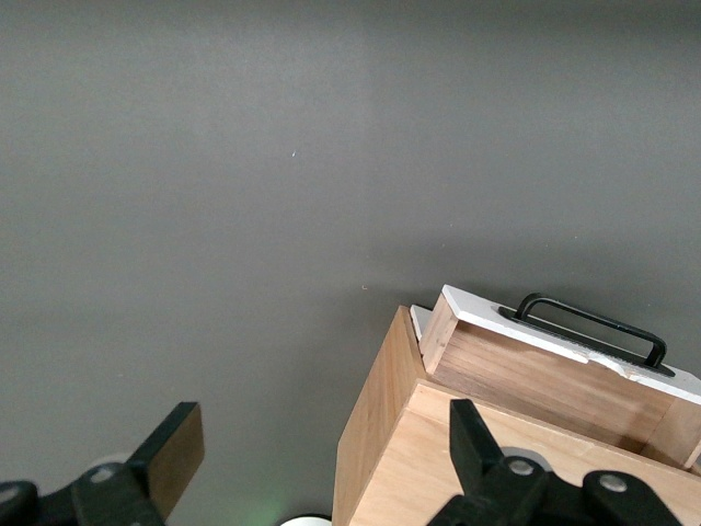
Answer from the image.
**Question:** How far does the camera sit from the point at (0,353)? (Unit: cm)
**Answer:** approx. 64 cm

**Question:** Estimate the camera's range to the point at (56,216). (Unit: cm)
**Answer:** approx. 58 cm

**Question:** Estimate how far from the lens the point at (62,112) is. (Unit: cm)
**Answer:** approx. 54 cm

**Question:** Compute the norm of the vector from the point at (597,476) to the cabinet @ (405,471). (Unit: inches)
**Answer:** approx. 15 in

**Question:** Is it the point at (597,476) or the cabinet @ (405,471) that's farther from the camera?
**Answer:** the cabinet @ (405,471)

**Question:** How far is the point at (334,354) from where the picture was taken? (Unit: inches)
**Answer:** approx. 25 in

